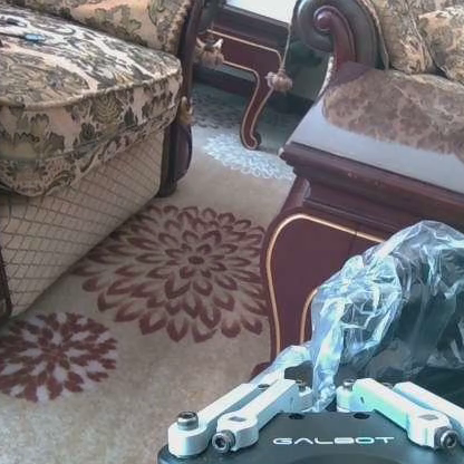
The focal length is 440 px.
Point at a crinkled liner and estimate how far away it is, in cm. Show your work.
Location: (436, 298)
Endpoints: (428, 222), (461, 367)
Apparent span = √((461 − 428)² + (367 − 222)²) = 149 px
Actual span ≈ 8.9 cm
Distance = focal length × actual span / apparent span = 440 × 8.9 / 149 = 26.3 cm
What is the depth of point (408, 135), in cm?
67.0
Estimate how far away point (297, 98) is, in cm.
223.4
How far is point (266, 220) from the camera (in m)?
1.381
